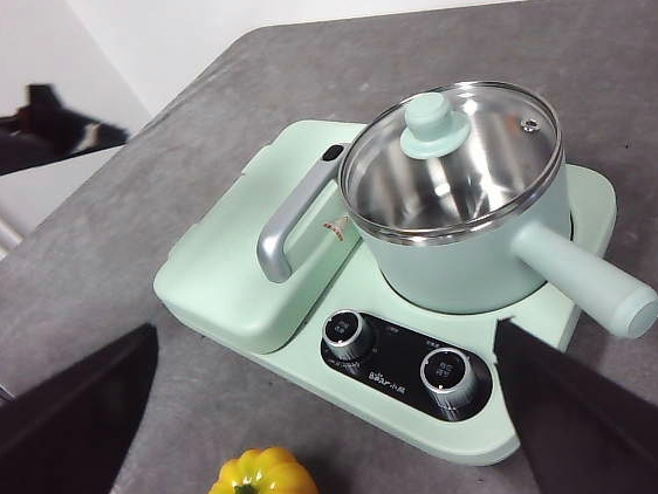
If a tracker's offset is estimated x minus true x (rightward positive), and it put the estimate on the lid when the truth was the chrome handle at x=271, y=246, is the offset negative or positive?
positive
Copying the photo's arrangement of the lid and the chrome handle onto a shelf, which side would the lid occupy, left or right?
right
